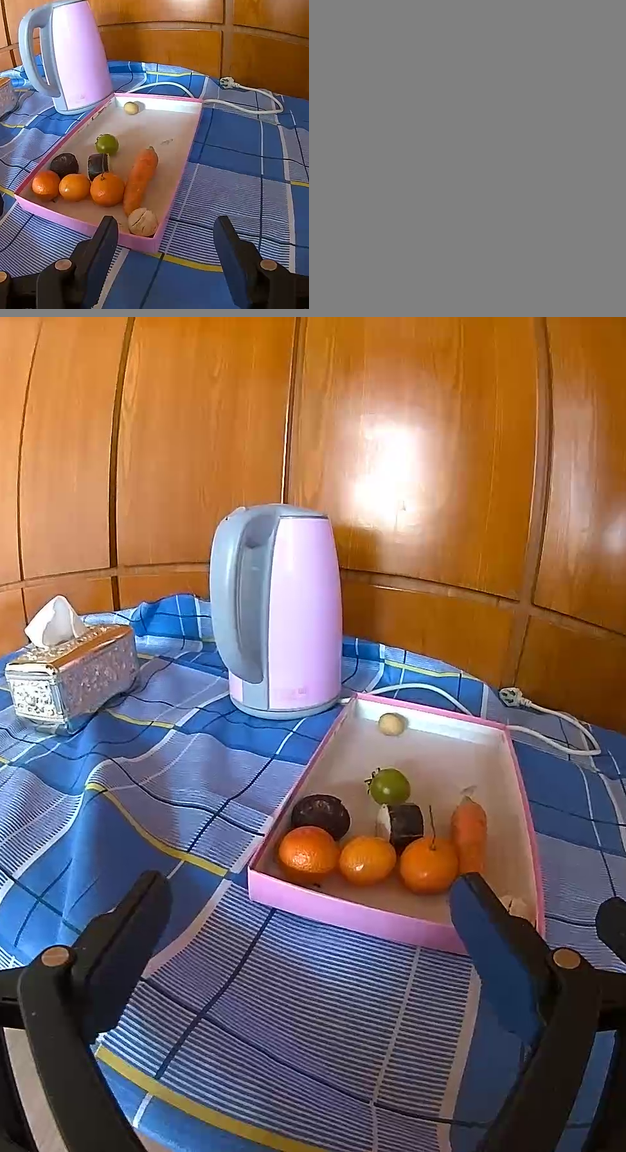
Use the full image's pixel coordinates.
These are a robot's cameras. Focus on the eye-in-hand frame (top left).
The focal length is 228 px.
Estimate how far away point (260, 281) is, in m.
0.07
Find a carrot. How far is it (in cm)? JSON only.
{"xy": [141, 177], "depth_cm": 25.9}
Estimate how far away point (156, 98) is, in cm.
42.9
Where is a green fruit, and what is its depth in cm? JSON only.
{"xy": [107, 144], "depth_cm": 31.5}
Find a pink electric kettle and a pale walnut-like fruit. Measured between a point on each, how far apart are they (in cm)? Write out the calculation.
Pink electric kettle: at (67, 53), depth ≈ 36.9 cm
Pale walnut-like fruit: at (142, 222), depth ≈ 21.0 cm
Offset across the image ≈ 30.8 cm
Depth offset = 36.9 - 21.0 = 15.9 cm
Total distance = √(offset across the image² + depth offset²) = √(30.8² + 15.9²) = 34.7 cm
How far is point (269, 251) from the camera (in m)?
0.21
